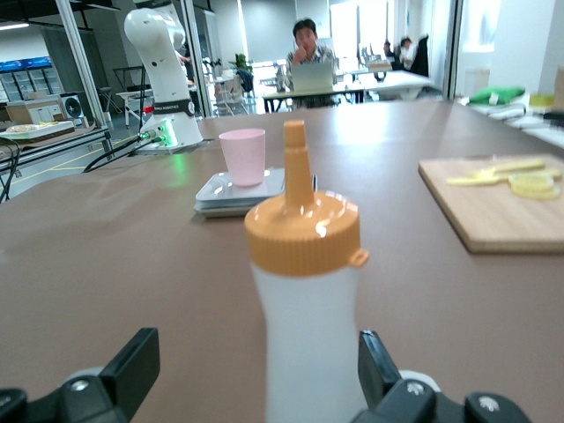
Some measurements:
Query: Who's farther from the camera here, the surface at x=207, y=260 or the sauce bottle located at x=304, y=308?
Result: surface at x=207, y=260
